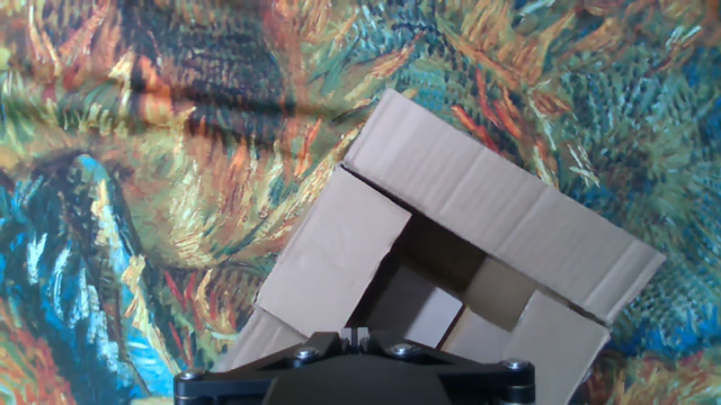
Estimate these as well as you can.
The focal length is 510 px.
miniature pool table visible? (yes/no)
No
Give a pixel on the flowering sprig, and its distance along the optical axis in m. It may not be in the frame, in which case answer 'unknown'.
unknown
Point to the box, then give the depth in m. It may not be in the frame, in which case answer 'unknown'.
(495, 214), 0.315 m
